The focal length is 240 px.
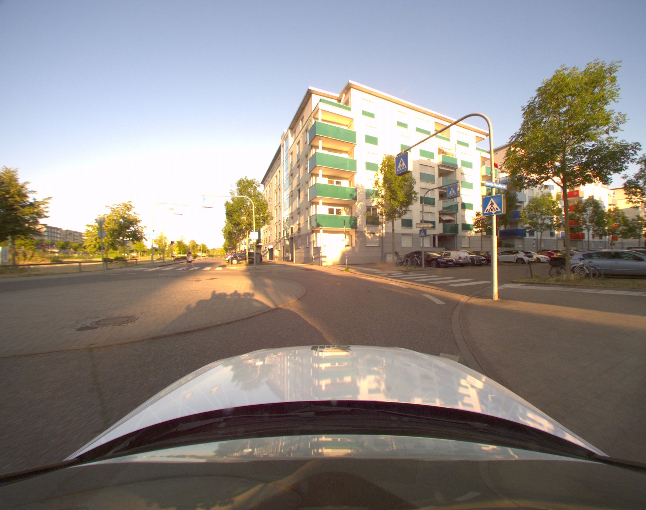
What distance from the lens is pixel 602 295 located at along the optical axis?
7331mm

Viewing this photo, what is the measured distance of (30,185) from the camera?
16.1 m

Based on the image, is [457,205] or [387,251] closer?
[387,251]

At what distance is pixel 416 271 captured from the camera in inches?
700

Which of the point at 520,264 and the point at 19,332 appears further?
the point at 520,264

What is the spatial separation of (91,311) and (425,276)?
1495 centimetres

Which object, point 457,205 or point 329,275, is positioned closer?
point 329,275

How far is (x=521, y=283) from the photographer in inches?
427

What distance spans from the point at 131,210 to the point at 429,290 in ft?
99.1

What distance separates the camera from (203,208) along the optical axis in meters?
19.3

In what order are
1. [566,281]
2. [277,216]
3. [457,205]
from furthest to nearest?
[277,216]
[457,205]
[566,281]

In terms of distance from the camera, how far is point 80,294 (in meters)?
8.75

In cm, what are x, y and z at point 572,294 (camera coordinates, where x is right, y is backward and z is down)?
(785, -774, 130)

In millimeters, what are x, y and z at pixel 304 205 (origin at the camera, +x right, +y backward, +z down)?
(-2567, -26911, -5243)

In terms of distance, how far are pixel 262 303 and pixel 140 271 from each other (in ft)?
63.3

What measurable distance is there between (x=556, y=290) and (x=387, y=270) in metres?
10.5

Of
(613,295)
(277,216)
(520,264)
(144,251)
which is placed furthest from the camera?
(144,251)

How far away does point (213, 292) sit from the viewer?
9.07 metres

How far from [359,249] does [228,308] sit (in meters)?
19.2

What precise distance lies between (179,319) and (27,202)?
20028 millimetres

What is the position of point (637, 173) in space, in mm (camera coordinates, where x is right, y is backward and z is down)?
(23734, -18478, -6073)

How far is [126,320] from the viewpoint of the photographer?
17.8ft

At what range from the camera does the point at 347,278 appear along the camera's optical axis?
14.0 metres
